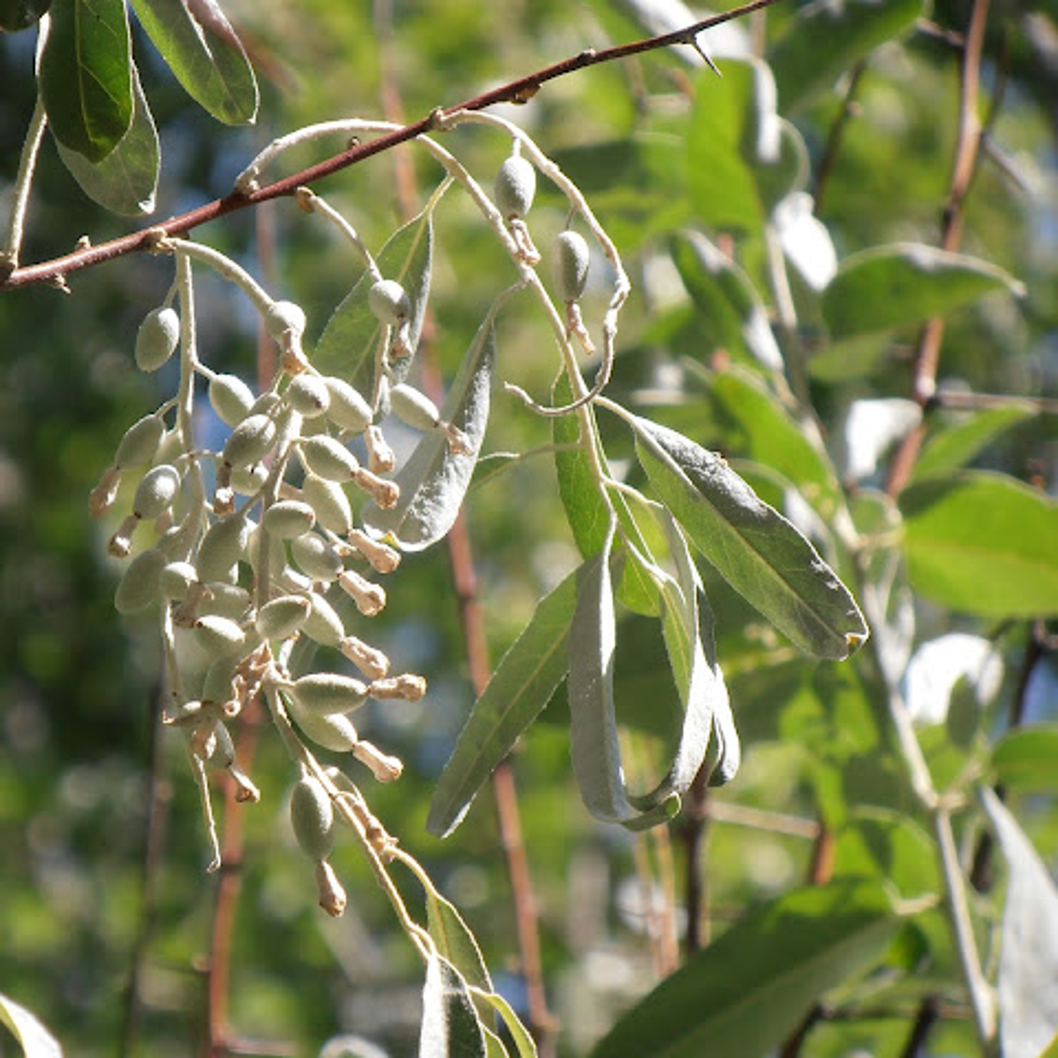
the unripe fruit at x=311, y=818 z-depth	0.296 m.
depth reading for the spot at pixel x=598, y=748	0.290 m.
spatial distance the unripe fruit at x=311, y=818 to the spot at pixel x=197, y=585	0.030 m.
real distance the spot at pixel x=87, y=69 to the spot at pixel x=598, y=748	0.103 m.
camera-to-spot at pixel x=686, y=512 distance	0.316 m.
